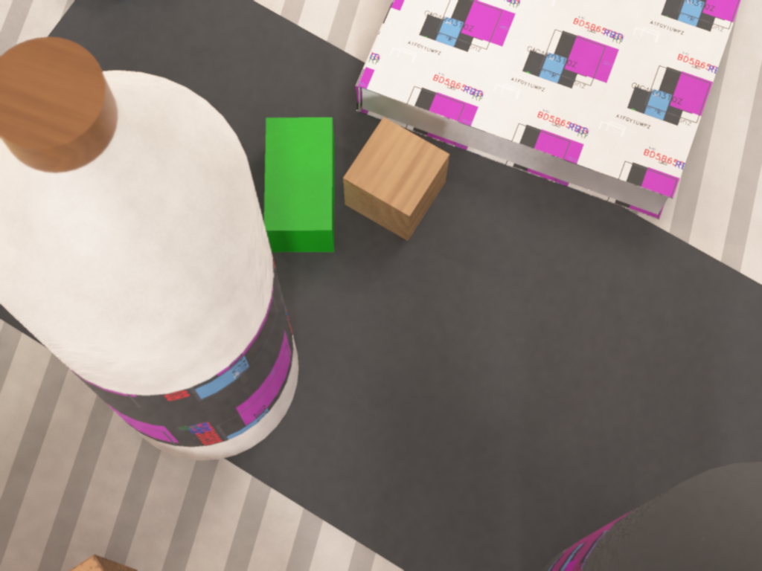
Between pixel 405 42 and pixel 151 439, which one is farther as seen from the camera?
pixel 405 42

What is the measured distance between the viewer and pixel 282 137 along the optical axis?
1.991ft

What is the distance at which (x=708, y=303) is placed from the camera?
61.9cm

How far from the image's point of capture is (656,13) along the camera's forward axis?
2.063ft

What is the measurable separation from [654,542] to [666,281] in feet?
0.95

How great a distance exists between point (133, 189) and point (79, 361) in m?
0.09

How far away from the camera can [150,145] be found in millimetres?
343

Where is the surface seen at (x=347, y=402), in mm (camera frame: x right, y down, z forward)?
(-16, 56, 605)

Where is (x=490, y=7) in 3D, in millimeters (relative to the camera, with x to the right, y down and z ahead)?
(54, -138, 629)

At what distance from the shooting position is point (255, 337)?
457mm

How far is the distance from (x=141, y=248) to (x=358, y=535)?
272 mm

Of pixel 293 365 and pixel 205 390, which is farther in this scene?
pixel 293 365

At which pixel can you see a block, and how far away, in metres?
(395,178), 0.598 metres

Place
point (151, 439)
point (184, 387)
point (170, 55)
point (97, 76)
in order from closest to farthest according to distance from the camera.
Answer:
point (97, 76)
point (184, 387)
point (151, 439)
point (170, 55)

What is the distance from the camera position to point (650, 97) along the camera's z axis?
616 mm

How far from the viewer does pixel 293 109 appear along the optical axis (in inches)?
25.48

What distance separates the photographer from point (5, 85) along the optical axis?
1.020 feet

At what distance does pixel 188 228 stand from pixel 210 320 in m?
0.04
